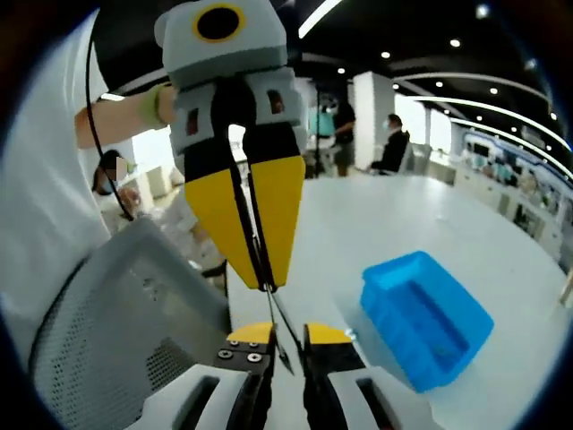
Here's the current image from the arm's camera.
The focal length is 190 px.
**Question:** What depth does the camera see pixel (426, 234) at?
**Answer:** 14.3 inches.

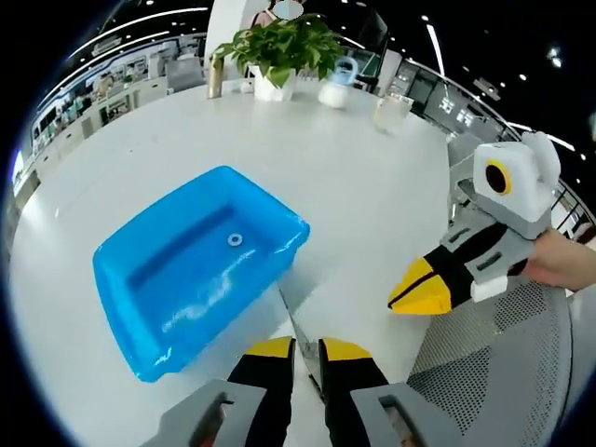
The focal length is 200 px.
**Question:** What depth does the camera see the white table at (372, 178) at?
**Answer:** 12.8 inches.

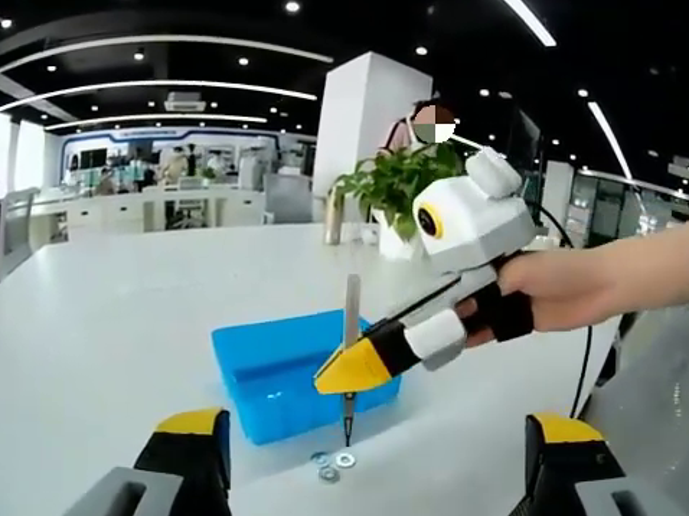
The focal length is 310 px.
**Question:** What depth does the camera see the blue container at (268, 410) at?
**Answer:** 7.9 inches.

